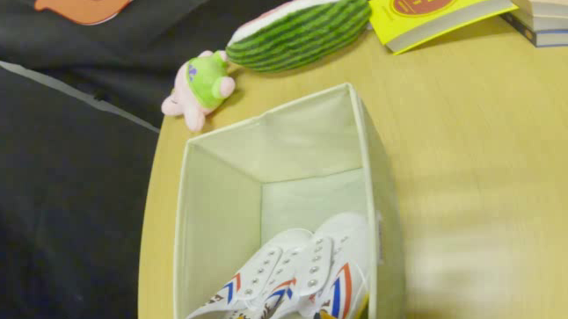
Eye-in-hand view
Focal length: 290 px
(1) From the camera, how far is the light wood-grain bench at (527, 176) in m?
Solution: 0.180 m
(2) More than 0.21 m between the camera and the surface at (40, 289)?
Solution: yes
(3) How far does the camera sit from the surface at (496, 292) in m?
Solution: 0.156 m
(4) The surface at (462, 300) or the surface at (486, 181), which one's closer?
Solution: the surface at (462, 300)
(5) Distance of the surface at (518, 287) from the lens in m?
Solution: 0.147 m
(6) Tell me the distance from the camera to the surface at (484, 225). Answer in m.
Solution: 0.187 m
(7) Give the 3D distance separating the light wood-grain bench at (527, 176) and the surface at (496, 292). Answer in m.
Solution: 0.114 m
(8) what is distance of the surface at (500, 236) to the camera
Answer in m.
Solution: 0.175 m
